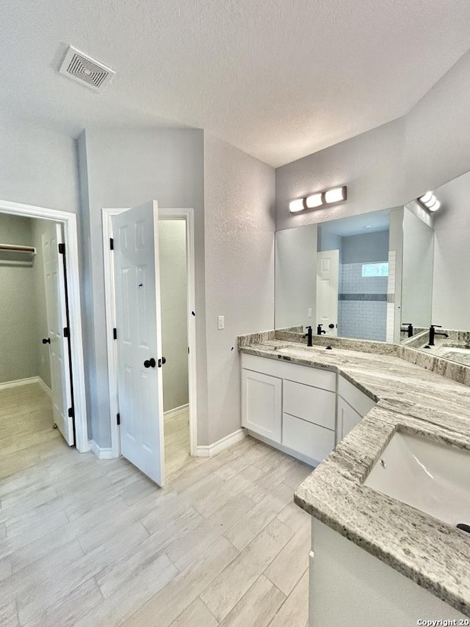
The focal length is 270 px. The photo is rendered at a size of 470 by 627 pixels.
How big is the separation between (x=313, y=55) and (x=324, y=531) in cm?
213

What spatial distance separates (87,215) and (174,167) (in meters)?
0.83

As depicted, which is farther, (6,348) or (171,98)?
(6,348)

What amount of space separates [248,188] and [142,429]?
91.9 inches

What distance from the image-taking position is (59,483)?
6.71 feet

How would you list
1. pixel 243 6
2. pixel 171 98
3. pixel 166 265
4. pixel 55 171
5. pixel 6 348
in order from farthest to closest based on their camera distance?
pixel 6 348
pixel 166 265
pixel 55 171
pixel 171 98
pixel 243 6

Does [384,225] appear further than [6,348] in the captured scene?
No

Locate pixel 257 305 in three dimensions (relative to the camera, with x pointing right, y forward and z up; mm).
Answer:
(234, 2732, 78)

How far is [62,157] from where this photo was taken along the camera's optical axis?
2.21 metres

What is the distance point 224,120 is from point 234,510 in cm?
281

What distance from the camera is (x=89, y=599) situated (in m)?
1.27

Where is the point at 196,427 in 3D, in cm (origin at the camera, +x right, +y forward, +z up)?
(-34, 236, -100)

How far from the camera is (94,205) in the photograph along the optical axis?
2.19 metres

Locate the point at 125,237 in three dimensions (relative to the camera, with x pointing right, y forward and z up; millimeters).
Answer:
(-870, 2116, 604)

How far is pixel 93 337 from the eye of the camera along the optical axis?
7.56 ft

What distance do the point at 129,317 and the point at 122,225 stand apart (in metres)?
0.73

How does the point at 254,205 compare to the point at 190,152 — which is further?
the point at 254,205

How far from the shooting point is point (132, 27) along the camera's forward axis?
1.30 metres

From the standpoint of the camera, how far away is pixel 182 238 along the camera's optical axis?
3.14 metres

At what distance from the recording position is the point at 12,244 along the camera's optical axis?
3.89 m

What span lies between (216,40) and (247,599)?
9.05 feet

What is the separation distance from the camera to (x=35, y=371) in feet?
14.2

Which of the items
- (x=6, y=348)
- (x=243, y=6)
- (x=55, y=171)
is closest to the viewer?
(x=243, y=6)
